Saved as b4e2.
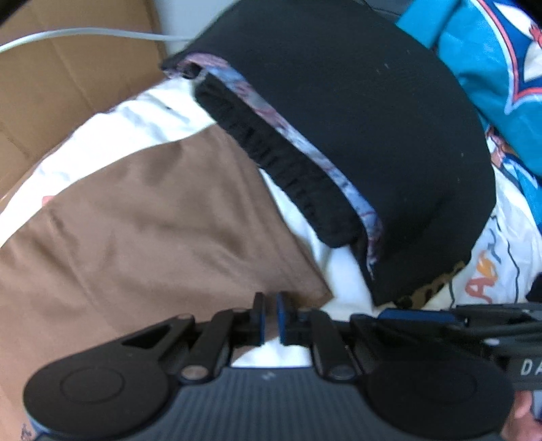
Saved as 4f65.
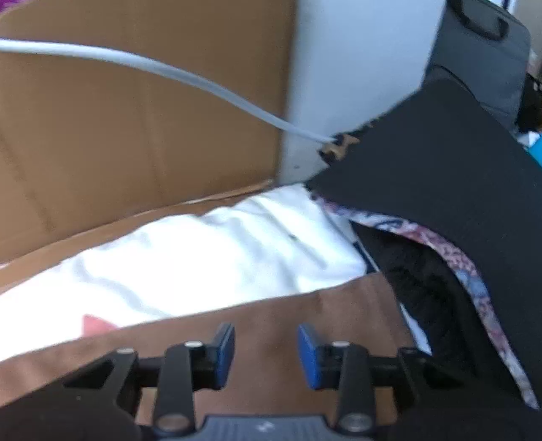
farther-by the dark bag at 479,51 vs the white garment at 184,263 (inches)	9
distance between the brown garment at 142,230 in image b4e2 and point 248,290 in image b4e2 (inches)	4
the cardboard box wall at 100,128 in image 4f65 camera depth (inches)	8
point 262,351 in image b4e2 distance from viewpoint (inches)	6
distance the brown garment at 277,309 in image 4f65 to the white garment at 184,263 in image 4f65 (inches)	3
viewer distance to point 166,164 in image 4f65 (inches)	10
